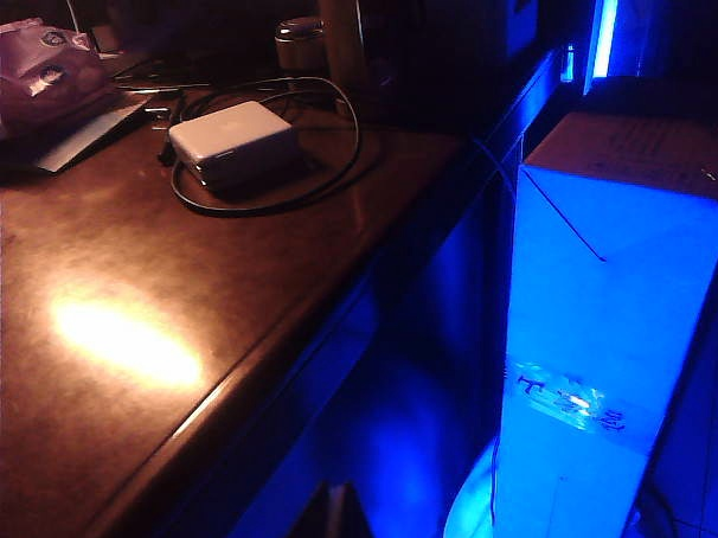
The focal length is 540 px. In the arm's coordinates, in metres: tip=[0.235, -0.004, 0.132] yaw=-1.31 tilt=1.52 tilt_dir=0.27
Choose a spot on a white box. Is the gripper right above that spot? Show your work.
White box: pixel (231, 141)
Spot straight below the gripper: below the image
Error right in the image ≈ -0.118 m
Error up in the image ≈ 0.330 m
Image right, in the arm's axes = (cos(yaw), sin(yaw)) = (cos(-1.31), sin(-1.31)) = (0.258, -0.966)
Image up, in the arm's axes = (-sin(yaw), cos(yaw)) = (0.966, 0.258)
Move = error right · image right + error up · image up = -0.118 · (0.258, -0.966) + 0.330 · (0.966, 0.258) = (0.288, 0.199) m
Target = tip + move = (0.235, -0.004) + (0.288, 0.199) = (0.523, 0.195) m
Length of the move = √(0.288² + 0.199²) = 0.350 m
Lined up (within 0.02 m)? 0.350 ≥ 0.02, so no
